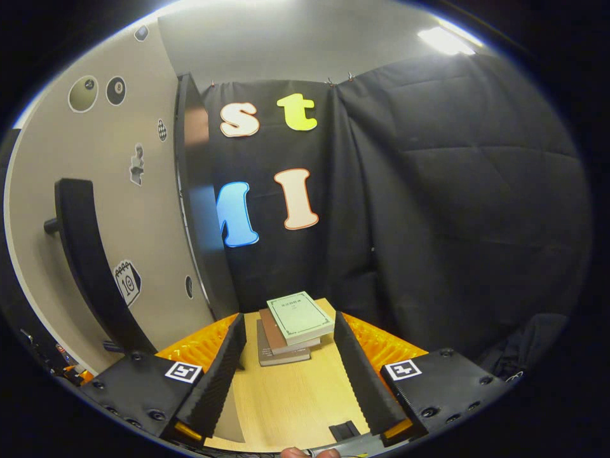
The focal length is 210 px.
- Give the 3D distance separating the spot at pixel 210,331 and the spot at pixel 321,252. Round it.
- 34 in
- Give the 3D distance separating the spot at pixel 320,88 and the spot at pixel 298,175. Round it.
- 24 in
- Give the 3D distance separating the spot at pixel 232,265 and the spot at pixel 268,107. Round it.
- 33 in
- Camera-to-spot at pixel 232,265 range? Round it.
- 31 in
- the depth at the spot at pixel 219,340? Round it.
- 4 in
- Distance of the spot at pixel 320,88 from the lens? Round it.
- 34 in
- Would you say the spot at pixel 298,175 lies more than 70 in from where the camera is? Answer yes or no.
- no
